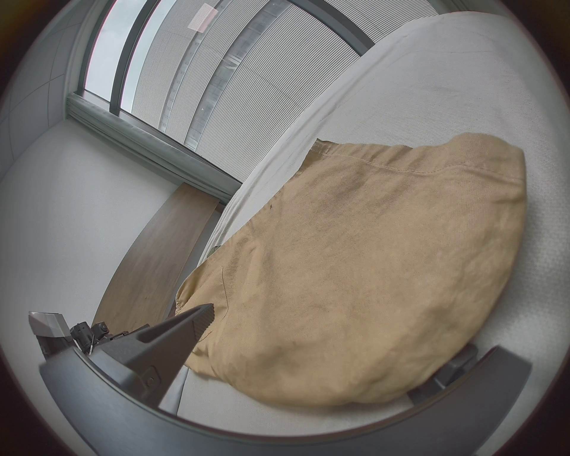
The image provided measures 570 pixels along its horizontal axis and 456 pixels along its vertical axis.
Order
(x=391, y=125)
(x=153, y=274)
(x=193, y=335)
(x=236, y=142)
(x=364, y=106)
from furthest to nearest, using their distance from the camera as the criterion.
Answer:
(x=236, y=142), (x=153, y=274), (x=364, y=106), (x=391, y=125), (x=193, y=335)

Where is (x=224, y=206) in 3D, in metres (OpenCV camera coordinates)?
(-0.566, -0.215, 1.395)

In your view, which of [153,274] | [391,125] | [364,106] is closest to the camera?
[391,125]

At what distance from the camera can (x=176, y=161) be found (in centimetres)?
103.4

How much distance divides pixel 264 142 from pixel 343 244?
116.7cm

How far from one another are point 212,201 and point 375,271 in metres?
1.456

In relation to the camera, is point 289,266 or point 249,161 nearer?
point 289,266

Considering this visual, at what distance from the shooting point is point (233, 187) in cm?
126.6

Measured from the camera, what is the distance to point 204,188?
1249mm

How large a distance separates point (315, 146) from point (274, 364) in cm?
24.9

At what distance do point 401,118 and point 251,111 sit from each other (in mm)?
1113

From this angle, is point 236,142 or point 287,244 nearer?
point 287,244

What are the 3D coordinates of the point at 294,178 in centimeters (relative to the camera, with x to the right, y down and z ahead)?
(1.6, -7.9, 23.5)

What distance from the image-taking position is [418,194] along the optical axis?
0.204 feet

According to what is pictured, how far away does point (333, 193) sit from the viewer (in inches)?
4.88

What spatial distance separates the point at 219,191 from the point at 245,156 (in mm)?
389

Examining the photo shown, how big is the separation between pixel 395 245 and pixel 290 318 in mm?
69

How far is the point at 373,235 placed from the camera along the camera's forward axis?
0.075m

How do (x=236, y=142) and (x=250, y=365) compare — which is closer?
(x=250, y=365)

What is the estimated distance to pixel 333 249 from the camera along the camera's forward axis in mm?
94

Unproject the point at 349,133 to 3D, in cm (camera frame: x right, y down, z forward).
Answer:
(8.5, -12.3, 17.1)

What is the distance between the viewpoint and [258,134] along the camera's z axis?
100.6 centimetres

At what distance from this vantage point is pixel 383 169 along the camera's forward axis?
9.3cm
